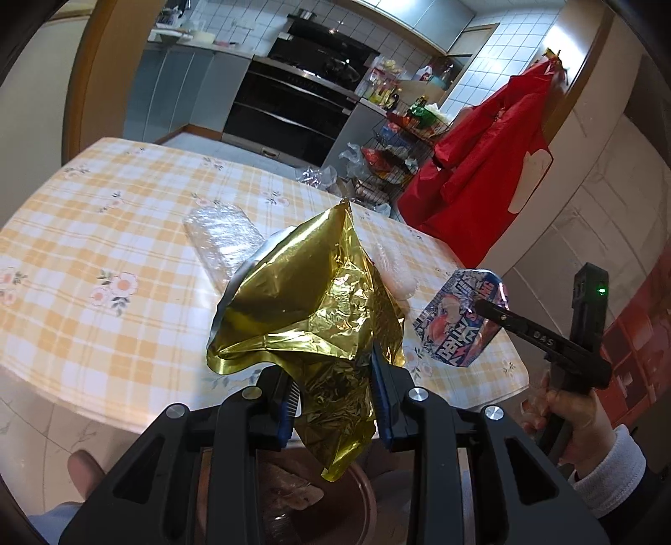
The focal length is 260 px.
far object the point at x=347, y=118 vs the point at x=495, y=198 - the point at x=347, y=118
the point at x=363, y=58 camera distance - 1.723 m
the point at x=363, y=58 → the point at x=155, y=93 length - 1.814 m
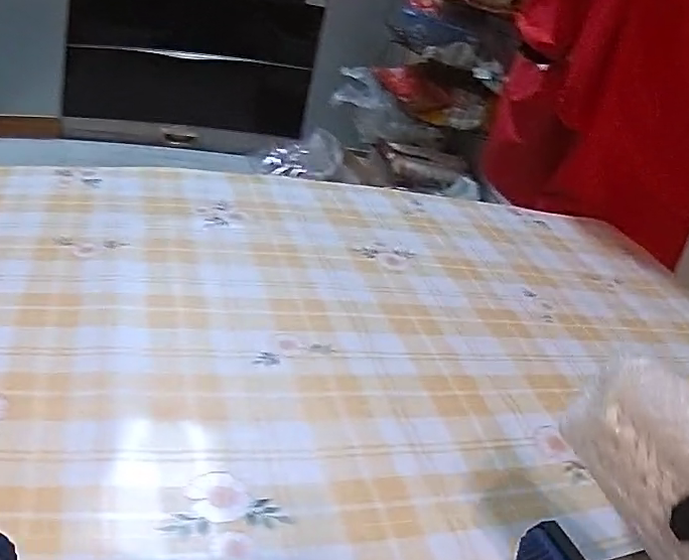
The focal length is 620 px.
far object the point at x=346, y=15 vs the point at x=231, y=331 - the point at x=346, y=15
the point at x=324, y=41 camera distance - 2.130 m
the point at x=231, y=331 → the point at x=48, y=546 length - 0.241 m
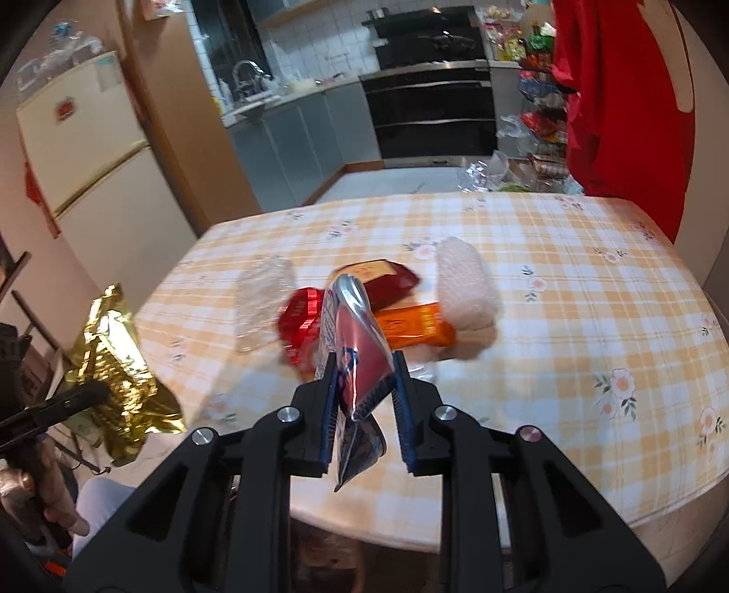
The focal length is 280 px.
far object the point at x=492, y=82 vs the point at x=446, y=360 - the point at x=492, y=82
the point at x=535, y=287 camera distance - 0.325 m
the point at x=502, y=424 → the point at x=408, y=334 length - 0.144 m
